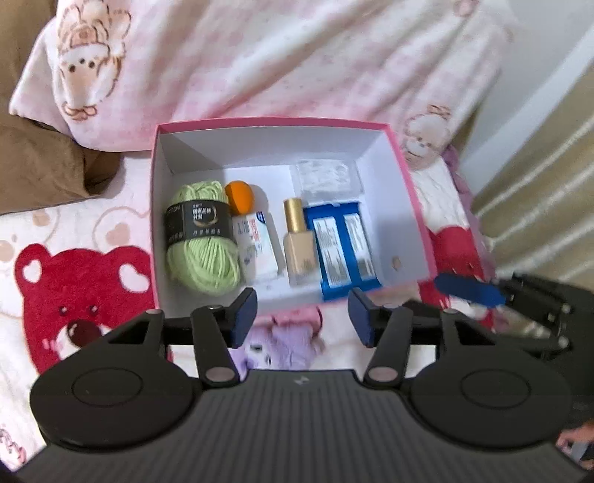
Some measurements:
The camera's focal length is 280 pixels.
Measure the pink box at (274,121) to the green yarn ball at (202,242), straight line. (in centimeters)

15.2

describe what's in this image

An open box with pink edges sits on a bear-patterned bed, holding green yarn, a small orange object, a gold-capped bottle, a blue packet and a few other small items, with a black gripper in the foreground.

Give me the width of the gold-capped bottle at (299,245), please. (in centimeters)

3.9

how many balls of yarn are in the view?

There's one ball of yarn.

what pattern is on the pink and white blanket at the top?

It has a pink and white check with cartoon animal characters on it.

